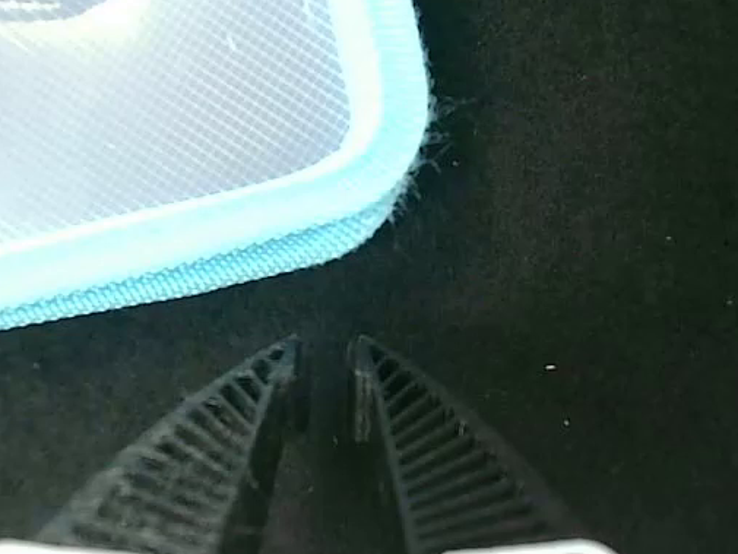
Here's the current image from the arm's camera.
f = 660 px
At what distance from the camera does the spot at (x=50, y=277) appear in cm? I'd say 12.6 cm.
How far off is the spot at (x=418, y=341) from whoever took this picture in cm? I'd estimate 15.5 cm.
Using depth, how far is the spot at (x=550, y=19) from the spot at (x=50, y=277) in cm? That's roughly 12.5 cm.
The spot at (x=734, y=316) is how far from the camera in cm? Estimated at 15.7 cm.
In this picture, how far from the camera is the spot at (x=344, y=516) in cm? It's 15.4 cm away.
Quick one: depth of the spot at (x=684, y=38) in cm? Around 15.9 cm.
